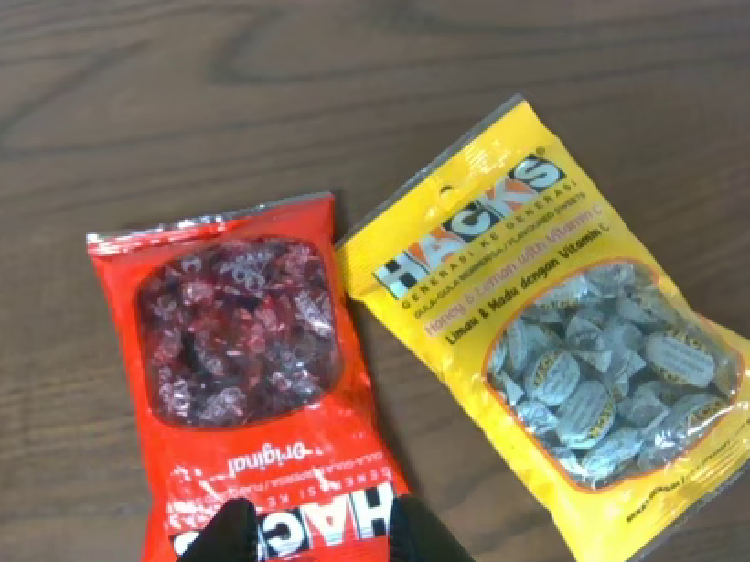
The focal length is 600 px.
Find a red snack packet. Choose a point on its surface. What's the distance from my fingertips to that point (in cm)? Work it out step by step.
Where the fingertips would meet: pixel (313, 545), depth ≈ 9.5 cm
Red snack packet: pixel (240, 348), depth ≈ 24.1 cm
Forward = object depth - fingertip depth = 24.1 - 9.5 = 14.6 cm
Right of the fingertips ≈ -3.0 cm
Down from the fingertips ≈ -2.6 cm
Total distance = √(forward² + right² + down²) = √(14.6² + (-3.0)² + (-2.6)²) = 15.1 cm
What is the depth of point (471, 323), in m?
0.233
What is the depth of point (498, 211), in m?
0.248
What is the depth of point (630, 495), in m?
0.215
